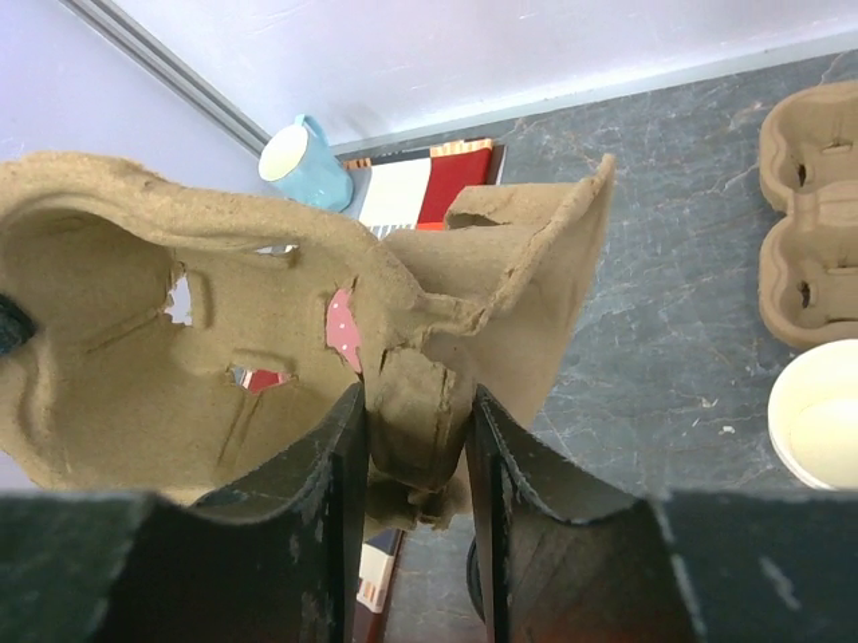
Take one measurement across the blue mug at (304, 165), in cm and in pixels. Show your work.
Real size: about 12.7 cm
Endpoints: (275, 135), (346, 207)
Size in the image = sqrt((346 - 275)^2 + (207 - 135)^2) = 101 px
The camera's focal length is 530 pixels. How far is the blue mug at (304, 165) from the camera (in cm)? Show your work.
Depth = focal length * real size / size in the image = 530 * 12.7 / 101 = 66.6 cm
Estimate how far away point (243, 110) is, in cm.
79.1
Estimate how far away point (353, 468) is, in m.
0.102
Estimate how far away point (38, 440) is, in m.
0.128
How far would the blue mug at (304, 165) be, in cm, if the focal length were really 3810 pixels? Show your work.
Depth = focal length * real size / size in the image = 3810 * 12.7 / 101 = 479.1 cm
